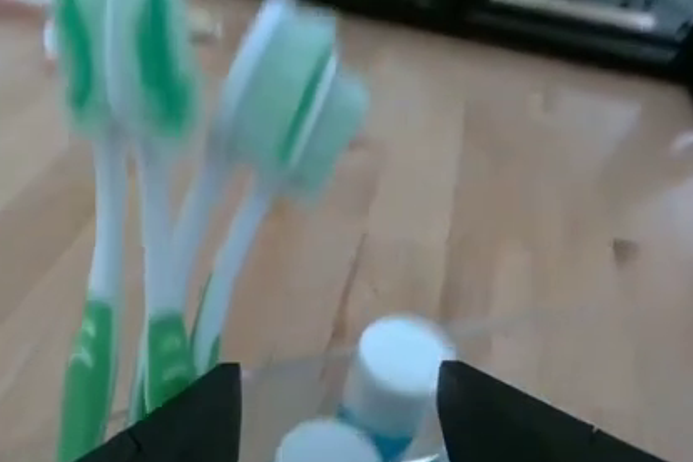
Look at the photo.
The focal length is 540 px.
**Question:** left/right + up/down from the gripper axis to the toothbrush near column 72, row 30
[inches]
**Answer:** 1.9 in left, 2.6 in up

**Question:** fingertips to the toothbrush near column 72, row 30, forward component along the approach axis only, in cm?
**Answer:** about 0.9 cm

